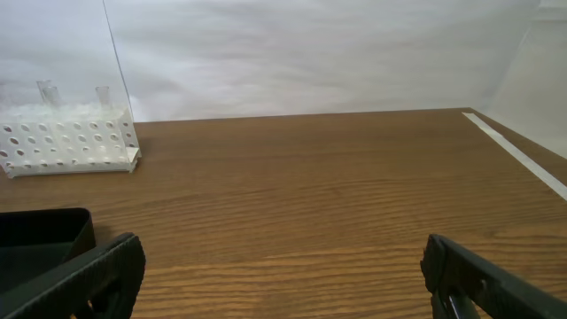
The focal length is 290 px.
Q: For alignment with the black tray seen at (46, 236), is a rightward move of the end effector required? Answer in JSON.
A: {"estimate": false}
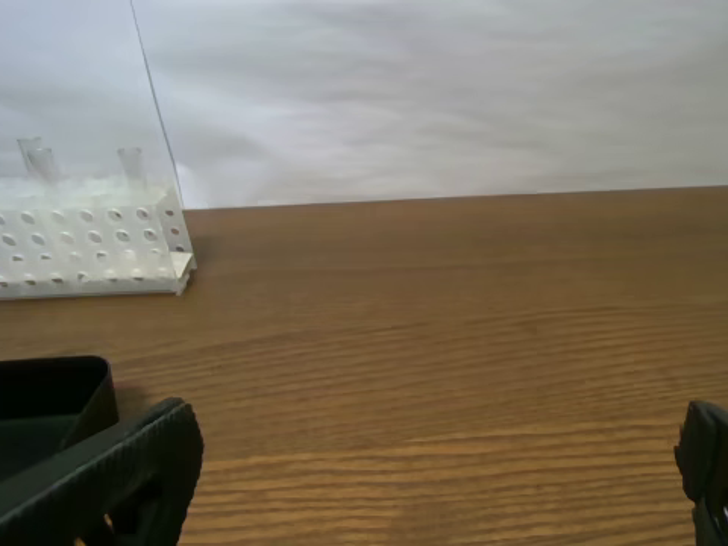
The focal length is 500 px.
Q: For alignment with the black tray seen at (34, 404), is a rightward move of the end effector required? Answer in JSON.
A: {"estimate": false}
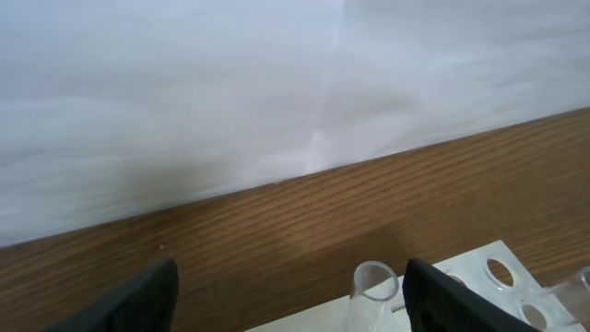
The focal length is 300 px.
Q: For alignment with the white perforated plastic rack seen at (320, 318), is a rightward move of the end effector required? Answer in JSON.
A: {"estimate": true}
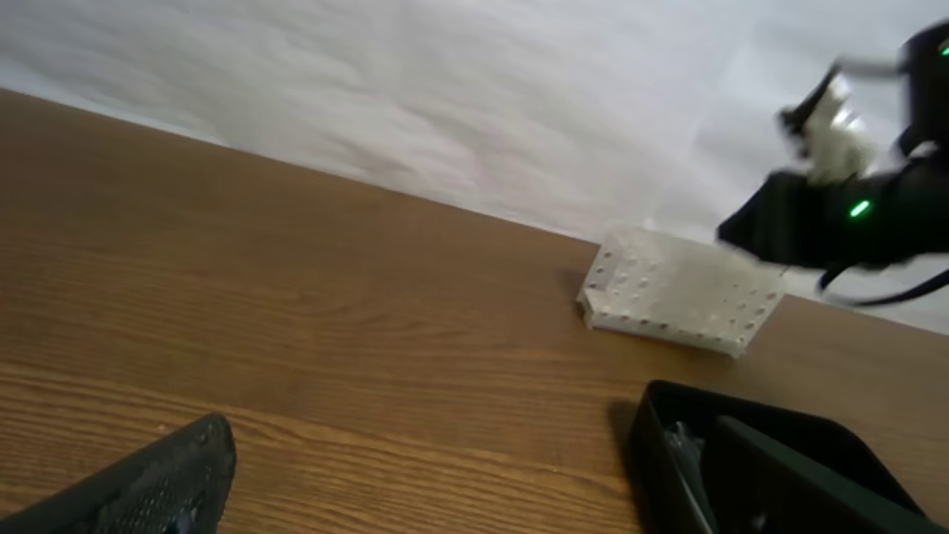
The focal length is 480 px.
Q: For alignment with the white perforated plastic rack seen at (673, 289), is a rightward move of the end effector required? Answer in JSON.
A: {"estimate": true}
